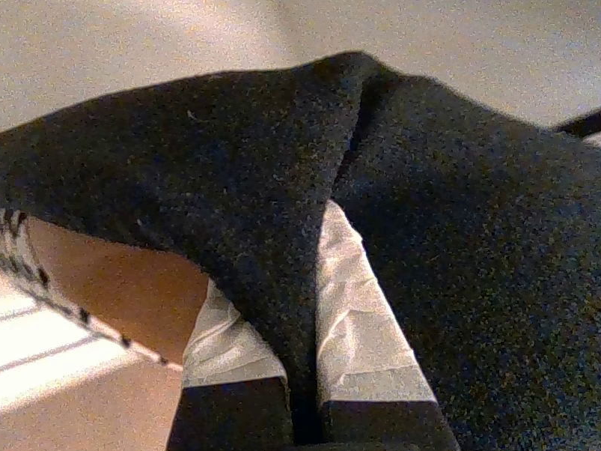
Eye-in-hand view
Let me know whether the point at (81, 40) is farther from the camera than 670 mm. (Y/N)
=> N.
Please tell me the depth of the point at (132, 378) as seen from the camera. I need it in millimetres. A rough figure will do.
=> About 517 mm.
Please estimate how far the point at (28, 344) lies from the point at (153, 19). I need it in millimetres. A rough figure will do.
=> About 353 mm.
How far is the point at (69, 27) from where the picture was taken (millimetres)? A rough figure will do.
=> About 439 mm.
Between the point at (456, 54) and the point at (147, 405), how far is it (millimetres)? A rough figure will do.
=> About 554 mm.
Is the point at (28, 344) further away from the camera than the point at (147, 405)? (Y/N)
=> N.
